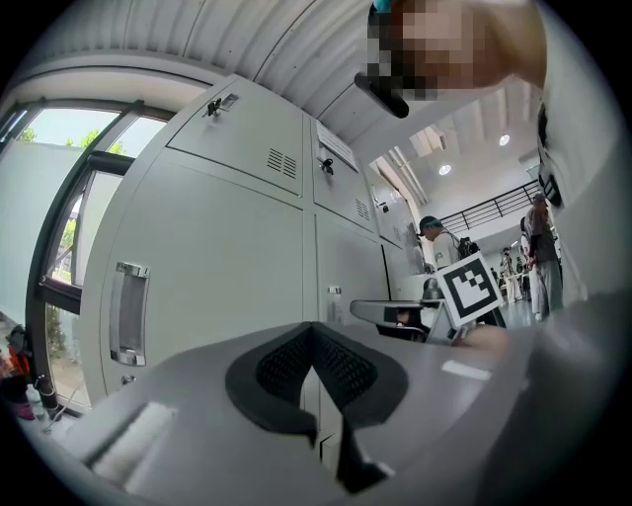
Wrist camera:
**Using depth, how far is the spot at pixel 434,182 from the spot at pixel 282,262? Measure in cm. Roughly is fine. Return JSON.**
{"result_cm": 652}

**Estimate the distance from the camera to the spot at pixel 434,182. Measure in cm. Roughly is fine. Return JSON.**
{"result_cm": 427}

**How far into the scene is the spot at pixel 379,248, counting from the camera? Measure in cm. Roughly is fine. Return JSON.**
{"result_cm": 47}

